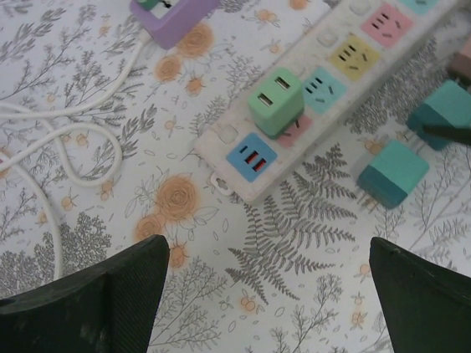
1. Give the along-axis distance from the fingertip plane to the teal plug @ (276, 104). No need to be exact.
Approx. 13 cm.
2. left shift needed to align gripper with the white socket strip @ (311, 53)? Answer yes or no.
No.
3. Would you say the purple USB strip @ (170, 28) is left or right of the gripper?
Left.
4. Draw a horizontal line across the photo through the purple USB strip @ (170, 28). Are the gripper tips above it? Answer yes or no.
No.
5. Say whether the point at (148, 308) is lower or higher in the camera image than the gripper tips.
Lower.
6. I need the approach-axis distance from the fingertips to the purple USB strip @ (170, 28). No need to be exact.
Approx. 27 cm.
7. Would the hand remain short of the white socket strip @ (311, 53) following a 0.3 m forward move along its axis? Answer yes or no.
No.
